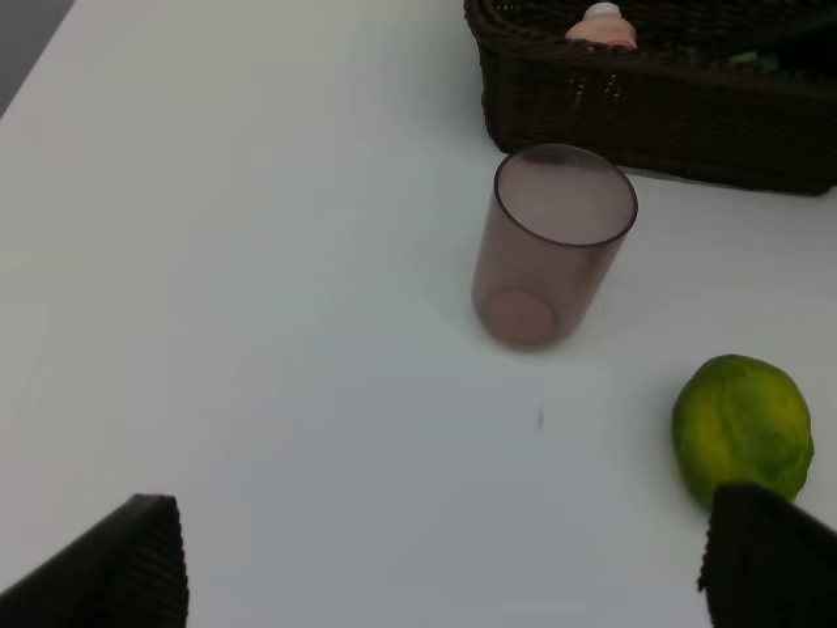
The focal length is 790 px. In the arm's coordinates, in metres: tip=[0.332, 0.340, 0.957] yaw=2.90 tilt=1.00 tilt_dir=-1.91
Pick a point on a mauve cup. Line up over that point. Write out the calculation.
Mauve cup: pixel (563, 212)
Going straight down, the gripper lands: below the picture
Offset right in the picture ≈ 0.095 m
Offset up in the picture ≈ 0.228 m
Picture right, in the arm's axes = (cos(yaw), sin(yaw)) = (cos(2.90), sin(2.90)) = (-0.971, 0.239)
Picture up, in the arm's axes = (-sin(yaw), cos(yaw)) = (-0.239, -0.971)
Move = offset right × picture right + offset up × picture up = 0.095 × (-0.971, 0.239) + 0.228 × (-0.239, -0.971) = (-0.147, -0.199) m
New position = tip + move = (0.332, 0.340) + (-0.147, -0.199) = (0.185, 0.141) m
Distance to move = √((-0.147)² + (-0.199)²) = 0.247 m
Lined up before the move (within 0.02 m)? 0.247 ≥ 0.02, so no
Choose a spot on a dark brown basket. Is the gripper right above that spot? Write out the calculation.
Dark brown basket: pixel (655, 107)
Going straight down, the gripper lands: below the picture
Offset right in the picture ≈ 0.164 m
Offset up in the picture ≈ 0.325 m
Picture right, in the arm's axes = (cos(yaw), sin(yaw)) = (cos(2.90), sin(2.90)) = (-0.971, 0.239)
Picture up, in the arm's axes = (-sin(yaw), cos(yaw)) = (-0.239, -0.971)
Move = offset right × picture right + offset up × picture up = 0.164 × (-0.971, 0.239) + 0.325 × (-0.239, -0.971) = (-0.237, -0.276) m
New position = tip + move = (0.332, 0.340) + (-0.237, -0.276) = (0.095, 0.064) m
Distance to move = √((-0.237)² + (-0.276)²) = 0.364 m
Lined up (within 0.02 m)? 0.364 ≥ 0.02, so no
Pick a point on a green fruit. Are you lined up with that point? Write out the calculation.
Green fruit: pixel (739, 418)
Going straight down, the gripper lands: below the picture
Offset right in the picture ≈ 0.169 m
Offset up in the picture ≈ 0.121 m
Picture right, in the arm's axes = (cos(yaw), sin(yaw)) = (cos(2.90), sin(2.90)) = (-0.971, 0.239)
Picture up, in the arm's axes = (-sin(yaw), cos(yaw)) = (-0.239, -0.971)
Move = offset right × picture right + offset up × picture up = 0.169 × (-0.971, 0.239) + 0.121 × (-0.239, -0.971) = (-0.193, -0.077) m
New position = tip + move = (0.332, 0.340) + (-0.193, -0.077) = (0.139, 0.263) m
Distance to move = √((-0.193)² + (-0.077)²) = 0.208 m
Lined up (within 0.02 m)? 0.208 ≥ 0.02, so no
